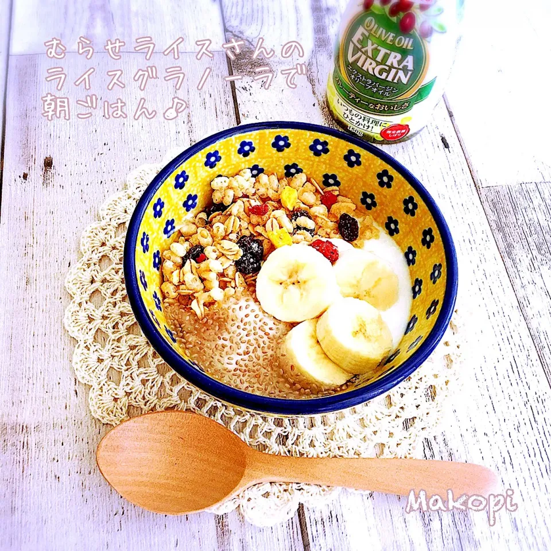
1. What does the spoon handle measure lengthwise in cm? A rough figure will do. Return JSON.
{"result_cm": 10}
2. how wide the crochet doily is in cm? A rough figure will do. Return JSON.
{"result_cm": 16}
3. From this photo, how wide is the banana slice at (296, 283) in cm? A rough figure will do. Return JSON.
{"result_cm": 3}
